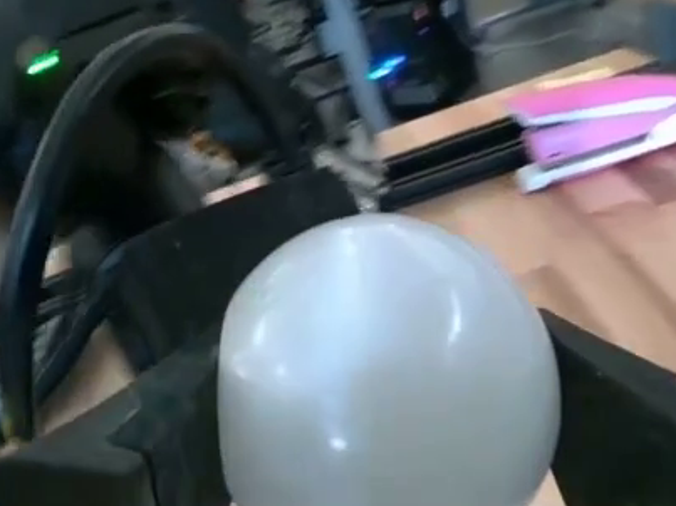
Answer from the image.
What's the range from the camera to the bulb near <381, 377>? Around 7.2 cm
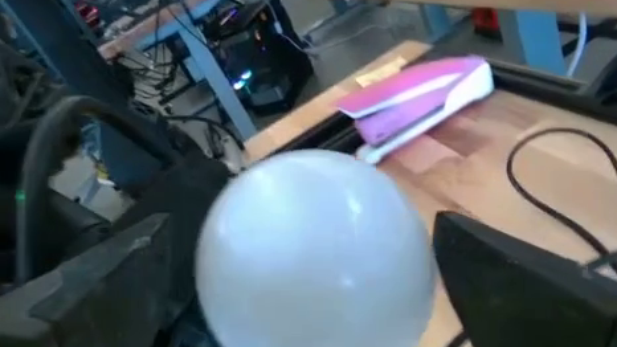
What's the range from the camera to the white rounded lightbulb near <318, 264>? Around 9.1 cm
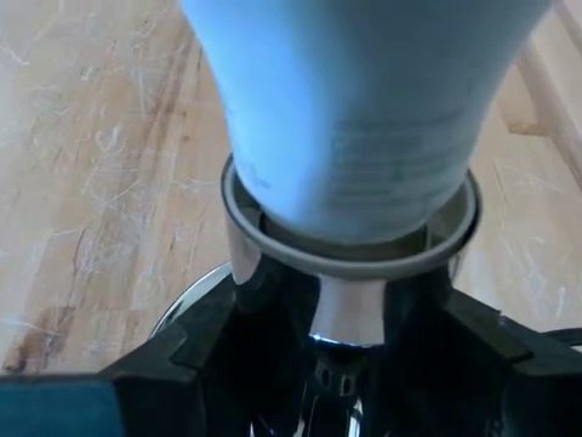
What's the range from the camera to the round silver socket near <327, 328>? Around 6.9 cm
